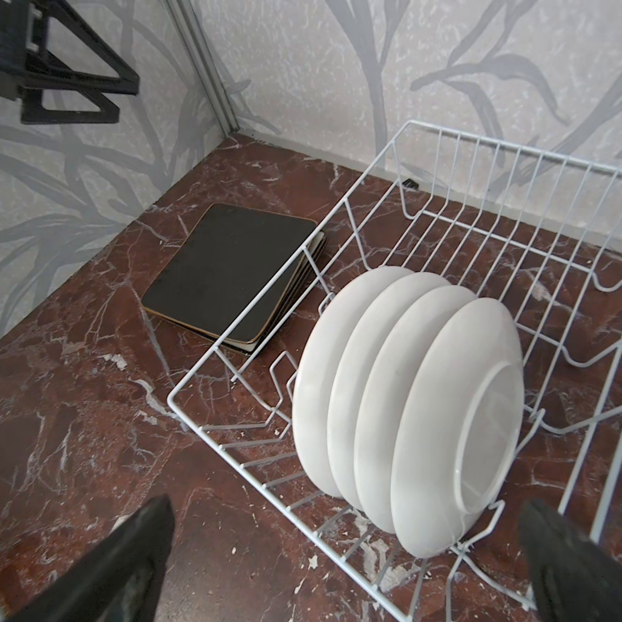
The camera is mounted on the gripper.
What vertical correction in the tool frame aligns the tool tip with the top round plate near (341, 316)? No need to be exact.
down 0.03 m

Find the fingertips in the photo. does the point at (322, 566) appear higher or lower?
lower

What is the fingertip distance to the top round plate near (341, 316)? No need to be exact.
0.17 m

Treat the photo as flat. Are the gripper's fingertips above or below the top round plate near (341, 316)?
below

